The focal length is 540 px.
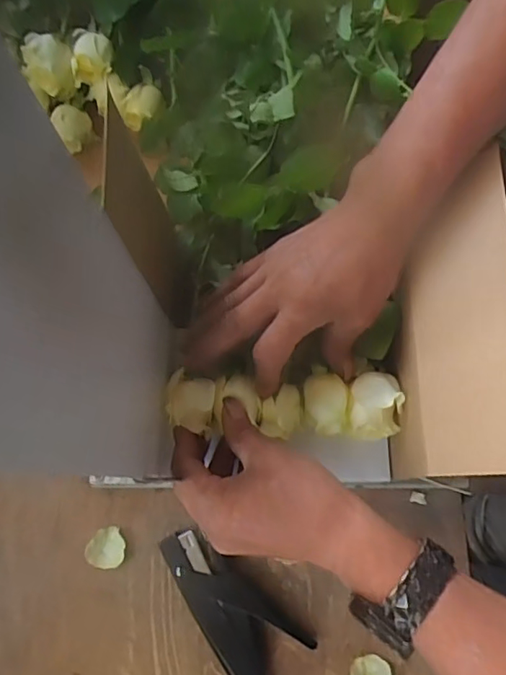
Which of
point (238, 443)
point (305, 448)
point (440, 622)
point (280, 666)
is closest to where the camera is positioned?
point (440, 622)

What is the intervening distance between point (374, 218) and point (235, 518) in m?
0.208

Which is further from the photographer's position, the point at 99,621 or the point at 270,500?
the point at 99,621

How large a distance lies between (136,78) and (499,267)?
436mm

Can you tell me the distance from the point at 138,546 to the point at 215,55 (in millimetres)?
459

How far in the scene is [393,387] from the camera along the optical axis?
1.266ft

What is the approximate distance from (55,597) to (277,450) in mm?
277

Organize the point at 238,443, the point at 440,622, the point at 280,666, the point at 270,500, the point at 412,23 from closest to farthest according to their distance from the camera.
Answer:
the point at 440,622 → the point at 270,500 → the point at 238,443 → the point at 280,666 → the point at 412,23

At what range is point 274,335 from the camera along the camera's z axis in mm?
352

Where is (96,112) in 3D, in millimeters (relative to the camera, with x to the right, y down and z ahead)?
(-170, -243, 583)

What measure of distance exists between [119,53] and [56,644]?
56.5 centimetres

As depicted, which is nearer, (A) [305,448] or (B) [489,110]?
(B) [489,110]

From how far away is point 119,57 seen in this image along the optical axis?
560 millimetres

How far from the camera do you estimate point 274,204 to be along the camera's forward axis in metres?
0.425

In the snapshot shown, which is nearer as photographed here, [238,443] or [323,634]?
[238,443]

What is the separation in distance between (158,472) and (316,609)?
0.205 meters

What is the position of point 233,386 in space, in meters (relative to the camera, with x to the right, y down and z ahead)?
(-0.014, 0.035, 0.390)

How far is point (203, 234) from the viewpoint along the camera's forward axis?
461mm

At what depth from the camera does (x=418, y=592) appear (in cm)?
28.2

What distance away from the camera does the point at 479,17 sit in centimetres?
32.3

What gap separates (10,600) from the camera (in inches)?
18.50

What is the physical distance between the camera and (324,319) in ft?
1.163

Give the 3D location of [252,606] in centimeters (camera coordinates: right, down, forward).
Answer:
(0.0, 23.0, 46.1)
